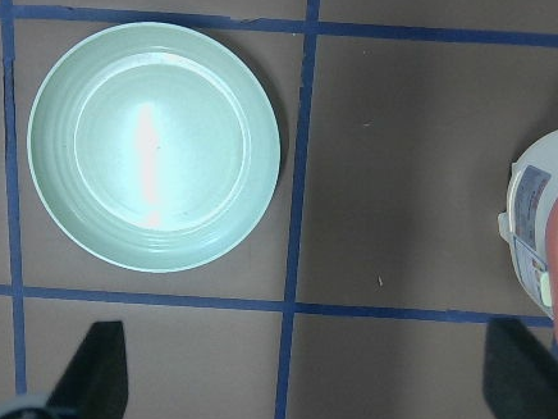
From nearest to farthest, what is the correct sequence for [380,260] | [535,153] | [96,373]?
1. [96,373]
2. [535,153]
3. [380,260]

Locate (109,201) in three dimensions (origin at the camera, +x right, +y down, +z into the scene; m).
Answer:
(-0.142, -0.006, 0.492)

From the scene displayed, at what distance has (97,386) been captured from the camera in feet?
0.389

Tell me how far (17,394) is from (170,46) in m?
0.339

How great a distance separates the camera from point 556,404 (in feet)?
0.375

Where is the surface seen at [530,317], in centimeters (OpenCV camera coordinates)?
(21.6, 9.2, 52.1)

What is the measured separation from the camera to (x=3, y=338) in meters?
0.520

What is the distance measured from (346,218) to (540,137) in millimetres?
171

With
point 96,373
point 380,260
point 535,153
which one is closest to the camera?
point 96,373

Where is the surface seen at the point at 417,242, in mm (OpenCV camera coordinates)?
(117, 28, 506)

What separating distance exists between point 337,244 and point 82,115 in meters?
0.237

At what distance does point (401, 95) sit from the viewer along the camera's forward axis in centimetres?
48.1

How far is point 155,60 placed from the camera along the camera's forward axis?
46.9 cm

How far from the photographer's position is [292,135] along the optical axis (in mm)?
487

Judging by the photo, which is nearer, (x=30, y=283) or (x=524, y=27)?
(x=524, y=27)

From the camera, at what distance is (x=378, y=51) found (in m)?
0.474

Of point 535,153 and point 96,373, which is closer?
point 96,373

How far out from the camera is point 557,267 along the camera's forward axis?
35.1 centimetres

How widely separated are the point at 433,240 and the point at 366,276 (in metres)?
0.064

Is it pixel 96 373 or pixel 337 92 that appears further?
pixel 337 92

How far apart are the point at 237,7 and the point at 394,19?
12.5 cm

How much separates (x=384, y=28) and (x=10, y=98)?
1.014 ft

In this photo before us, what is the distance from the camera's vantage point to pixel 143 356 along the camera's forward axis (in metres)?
0.525
